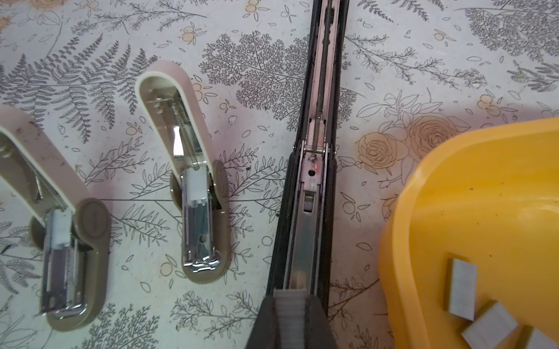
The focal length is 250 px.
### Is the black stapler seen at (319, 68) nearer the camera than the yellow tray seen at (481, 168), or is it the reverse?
The yellow tray

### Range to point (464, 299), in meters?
0.128 m

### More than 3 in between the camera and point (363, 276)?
Yes

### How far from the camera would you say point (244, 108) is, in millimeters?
190 mm

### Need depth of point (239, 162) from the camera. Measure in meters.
0.176 m

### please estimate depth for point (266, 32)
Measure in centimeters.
21.4 cm

